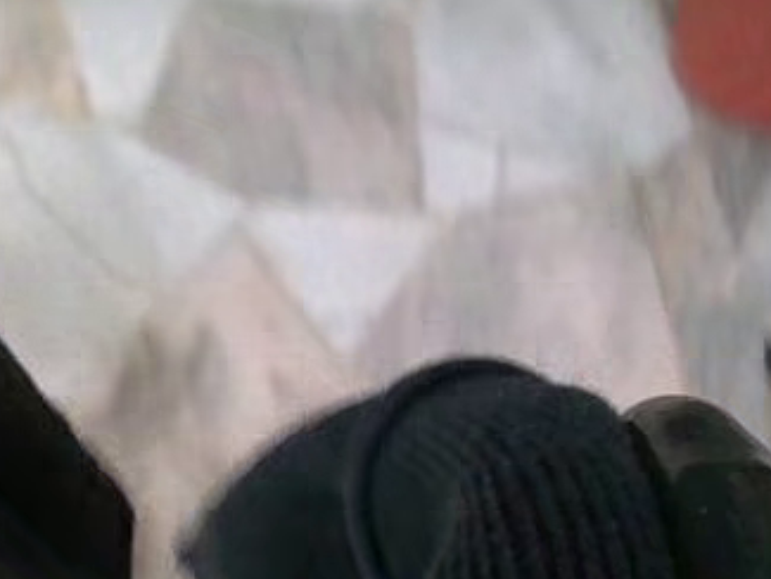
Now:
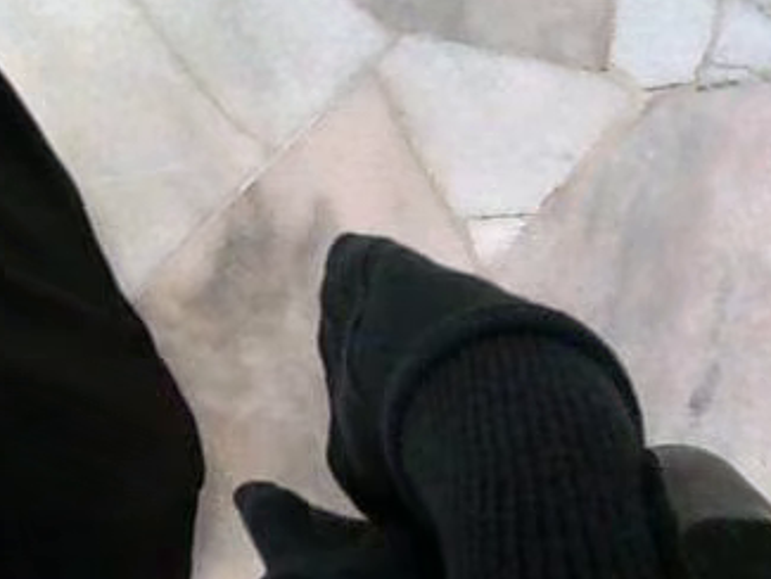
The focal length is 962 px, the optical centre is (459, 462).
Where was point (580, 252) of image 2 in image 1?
[419, 339]
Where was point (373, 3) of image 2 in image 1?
[234, 185]
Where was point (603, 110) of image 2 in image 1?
[423, 236]
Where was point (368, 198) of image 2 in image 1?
[243, 322]
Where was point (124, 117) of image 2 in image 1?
[36, 288]
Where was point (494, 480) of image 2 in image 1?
on the gripper
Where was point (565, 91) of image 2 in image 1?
[392, 226]
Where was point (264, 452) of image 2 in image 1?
[166, 530]
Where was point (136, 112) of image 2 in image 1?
[46, 283]
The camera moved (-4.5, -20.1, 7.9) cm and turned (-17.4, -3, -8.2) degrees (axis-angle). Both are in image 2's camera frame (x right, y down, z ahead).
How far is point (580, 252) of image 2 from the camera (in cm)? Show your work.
In image 1: (419, 339)
Lens distortion: small
Without the rotation = (419, 339) rotated by (17.4, 3, 8.2) degrees = (510, 20)
Disparity in y = 20 - 252 = -232 px
Pixels from centre = 20 - 462 = -442 px
Depth = (focal length * move down - pixels from centre * move ahead) / disparity = (962 * (-20.1) - (-442) * 7.9) / (-232) = (-19336.2 - (-3491.8)) / (-232) = -15844.4 / (-232) = 68.3 cm
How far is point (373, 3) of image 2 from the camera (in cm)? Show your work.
In image 1: (234, 185)
Lens distortion: small
Without the rotation = (234, 185) rotated by (17.4, 3, 8.2) degrees = (327, -200)
Disparity in y = -200 - 3 = -203 px
Pixels from centre = -200 - 462 = -662 px
Depth = (focal length * move down - pixels from centre * move ahead) / disparity = (962 * (-20.1) - (-662) * 7.9) / (-203) = (-19336.2 - (-5229.8)) / (-203) = -14106.4 / (-203) = 69.5 cm
